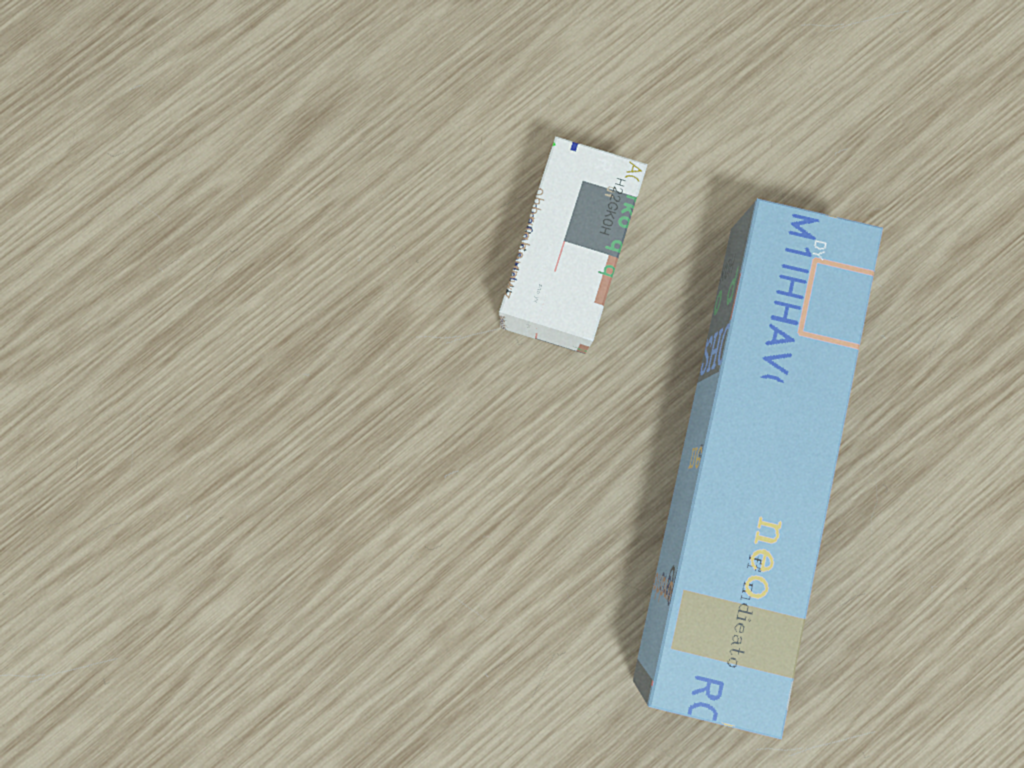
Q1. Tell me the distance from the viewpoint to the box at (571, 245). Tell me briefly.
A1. 30.7cm, roughly.

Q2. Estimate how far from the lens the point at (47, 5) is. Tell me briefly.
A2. About 35.3cm from the camera.

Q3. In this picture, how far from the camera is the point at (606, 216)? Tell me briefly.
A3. Approximately 30.8cm.

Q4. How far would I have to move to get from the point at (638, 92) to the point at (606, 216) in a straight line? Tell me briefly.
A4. Looks like 7.2cm.

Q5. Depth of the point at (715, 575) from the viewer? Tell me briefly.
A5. It's roughly 29.0cm from the lens.

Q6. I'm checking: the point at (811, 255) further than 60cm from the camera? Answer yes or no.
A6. no

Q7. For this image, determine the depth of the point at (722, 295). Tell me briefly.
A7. I'd say 32.7cm.

